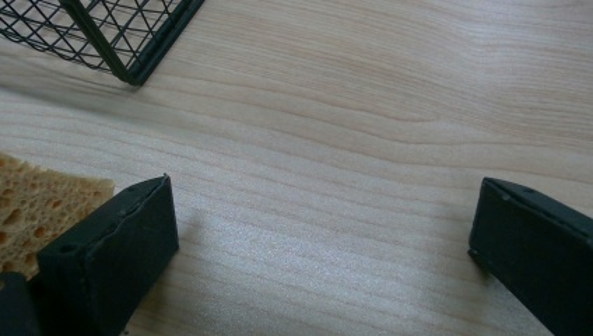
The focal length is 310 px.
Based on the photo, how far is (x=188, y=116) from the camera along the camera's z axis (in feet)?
0.39

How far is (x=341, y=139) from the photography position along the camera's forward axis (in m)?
0.11

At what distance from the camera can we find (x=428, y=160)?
108mm

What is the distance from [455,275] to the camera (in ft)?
0.30

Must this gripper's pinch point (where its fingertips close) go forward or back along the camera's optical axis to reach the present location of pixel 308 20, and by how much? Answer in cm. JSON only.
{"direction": "forward", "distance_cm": 2.9}

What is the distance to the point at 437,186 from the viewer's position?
10.3cm

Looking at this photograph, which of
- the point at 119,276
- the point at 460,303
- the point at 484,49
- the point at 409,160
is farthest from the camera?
the point at 484,49

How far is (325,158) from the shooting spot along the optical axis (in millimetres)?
109

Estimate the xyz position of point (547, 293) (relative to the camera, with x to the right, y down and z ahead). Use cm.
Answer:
(5.3, 2.7, 6.4)

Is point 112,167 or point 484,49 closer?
point 112,167

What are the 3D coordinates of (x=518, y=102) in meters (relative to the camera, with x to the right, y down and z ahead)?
(0.087, -0.025, 0.119)

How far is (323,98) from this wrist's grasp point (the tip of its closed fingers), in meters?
0.04

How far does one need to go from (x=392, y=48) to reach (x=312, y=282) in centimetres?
10.3

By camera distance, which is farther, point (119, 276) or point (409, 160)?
point (409, 160)

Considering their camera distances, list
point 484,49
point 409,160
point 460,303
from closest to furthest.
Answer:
point 460,303 < point 409,160 < point 484,49

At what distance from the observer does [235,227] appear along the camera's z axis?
0.10 metres

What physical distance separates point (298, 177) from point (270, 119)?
0.086ft

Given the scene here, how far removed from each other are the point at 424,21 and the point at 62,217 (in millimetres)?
157

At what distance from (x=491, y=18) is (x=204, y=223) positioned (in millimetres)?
155

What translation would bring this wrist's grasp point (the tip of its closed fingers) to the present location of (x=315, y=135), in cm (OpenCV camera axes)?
(-0.2, -1.9, 0.1)

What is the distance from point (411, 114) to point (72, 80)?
0.14 meters

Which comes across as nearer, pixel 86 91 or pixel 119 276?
pixel 119 276

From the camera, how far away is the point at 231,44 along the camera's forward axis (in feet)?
0.44

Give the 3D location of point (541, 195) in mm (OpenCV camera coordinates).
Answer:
(57, 6, 70)

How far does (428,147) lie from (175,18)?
0.12 meters

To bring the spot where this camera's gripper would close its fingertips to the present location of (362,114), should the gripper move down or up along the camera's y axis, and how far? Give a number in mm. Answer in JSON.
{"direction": "up", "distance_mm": 27}

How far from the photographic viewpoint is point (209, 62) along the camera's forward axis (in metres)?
0.13
